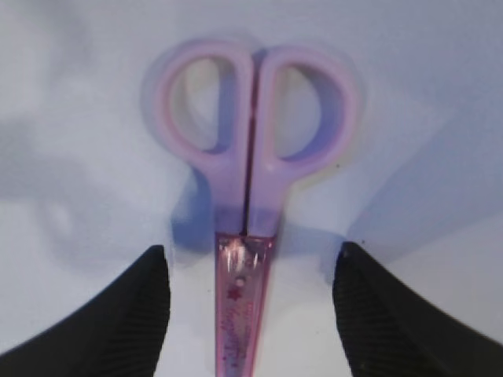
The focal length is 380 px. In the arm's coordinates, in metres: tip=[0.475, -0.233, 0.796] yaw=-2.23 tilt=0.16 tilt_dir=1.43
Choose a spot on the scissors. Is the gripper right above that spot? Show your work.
Scissors: at (248, 178)
Going straight down, the gripper lands at: (249, 255)
Offset right in the image ≈ 0.000 m
Offset up in the image ≈ 0.026 m
Image right, in the arm's axes = (cos(yaw), sin(yaw)) = (cos(-2.23), sin(-2.23)) = (-0.612, -0.790)
Image up, in the arm's axes = (-sin(yaw), cos(yaw)) = (0.790, -0.612)
Move = offset right × image right + offset up × image up = 0.000 × (-0.612, -0.790) + 0.026 × (0.790, -0.612) = (0.021, -0.016) m
New position = tip + move = (0.475, -0.233) + (0.021, -0.016) = (0.496, -0.249) m
Length of the move = √(0.021² + (-0.016)²) = 0.026 m
Lined up (within 0.02 m)? 0.026 ≥ 0.02, so no
